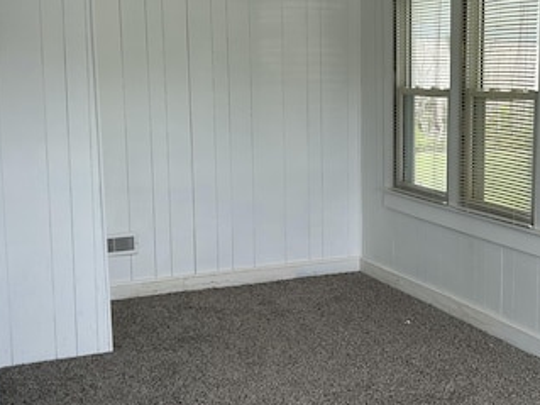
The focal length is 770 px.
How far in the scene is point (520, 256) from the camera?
4.03 meters

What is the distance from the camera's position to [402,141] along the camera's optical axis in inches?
206

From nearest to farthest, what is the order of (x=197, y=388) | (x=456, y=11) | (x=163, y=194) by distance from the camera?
(x=197, y=388), (x=456, y=11), (x=163, y=194)

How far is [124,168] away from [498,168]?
2.42 metres

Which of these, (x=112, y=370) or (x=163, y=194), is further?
(x=163, y=194)

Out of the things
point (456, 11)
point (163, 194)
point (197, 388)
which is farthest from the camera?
point (163, 194)

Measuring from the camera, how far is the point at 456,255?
463cm

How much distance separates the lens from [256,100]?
540 cm

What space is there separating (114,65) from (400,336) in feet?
8.14

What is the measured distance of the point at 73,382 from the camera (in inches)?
152

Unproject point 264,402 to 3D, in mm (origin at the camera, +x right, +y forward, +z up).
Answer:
(-16, 3509, -896)

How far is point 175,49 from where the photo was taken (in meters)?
5.16

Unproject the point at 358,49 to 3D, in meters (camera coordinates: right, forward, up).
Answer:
(0.65, 5.59, 1.12)

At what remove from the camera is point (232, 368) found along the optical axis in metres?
3.94

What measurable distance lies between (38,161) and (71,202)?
0.26 meters

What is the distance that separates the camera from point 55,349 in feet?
13.7

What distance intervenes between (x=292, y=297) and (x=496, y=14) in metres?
2.27

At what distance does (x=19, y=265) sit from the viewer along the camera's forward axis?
4.07 meters

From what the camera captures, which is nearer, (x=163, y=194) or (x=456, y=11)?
(x=456, y=11)

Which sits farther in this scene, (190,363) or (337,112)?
(337,112)

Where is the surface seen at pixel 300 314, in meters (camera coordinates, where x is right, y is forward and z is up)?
(0.20, 4.80, -0.69)

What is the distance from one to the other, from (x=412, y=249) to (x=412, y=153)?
0.66 meters

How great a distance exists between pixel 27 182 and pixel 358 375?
1905 millimetres
